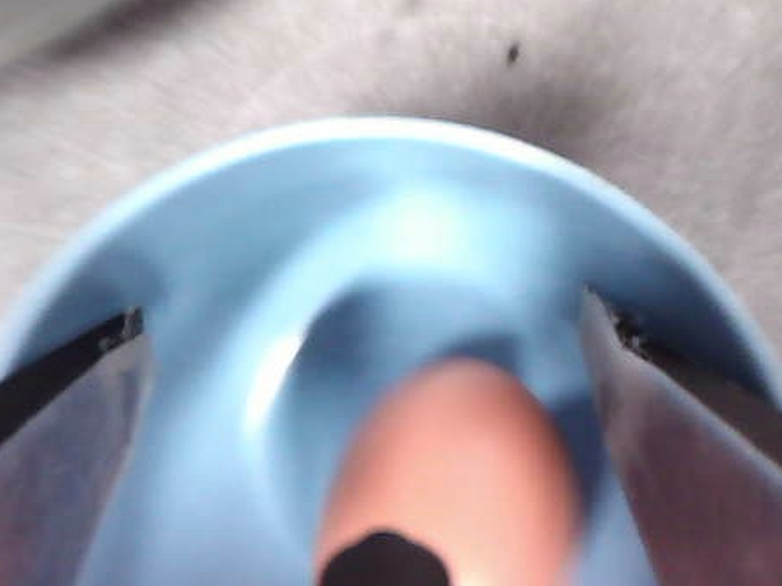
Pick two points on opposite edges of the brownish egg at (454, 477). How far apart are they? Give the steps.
True size ~ 3.7 cm
Edge pixels: (345, 455), (578, 502)
Size in pixels = sqrt((578 - 345)**2 + (502 - 455)**2) = 238 px
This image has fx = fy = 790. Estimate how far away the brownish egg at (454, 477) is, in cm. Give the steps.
Distance from the camera = focal length * true size / size in pixels = 790 * 3.7 / 238 = 12.3 cm
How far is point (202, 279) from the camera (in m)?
0.137
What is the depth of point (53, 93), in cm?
17.3
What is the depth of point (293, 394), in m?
0.156
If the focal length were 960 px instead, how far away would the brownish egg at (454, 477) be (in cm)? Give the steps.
Distance from the camera = focal length * true size / size in pixels = 960 * 3.7 / 238 = 14.9 cm
